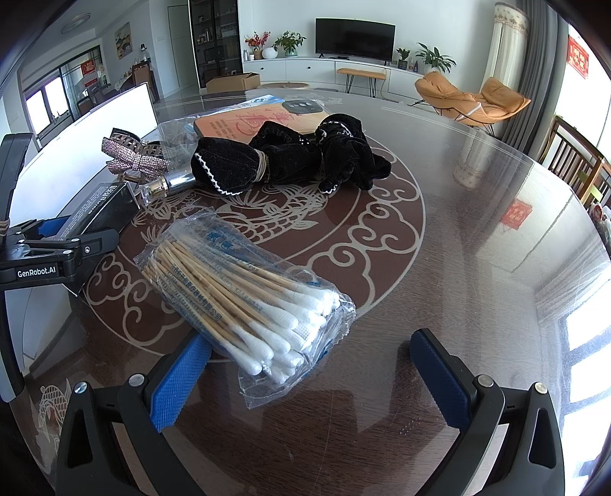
Give the pixel coordinates of any swabs.
column 244, row 294

Let me know the depth of the point at column 229, row 135. Measure in inches.
7.6

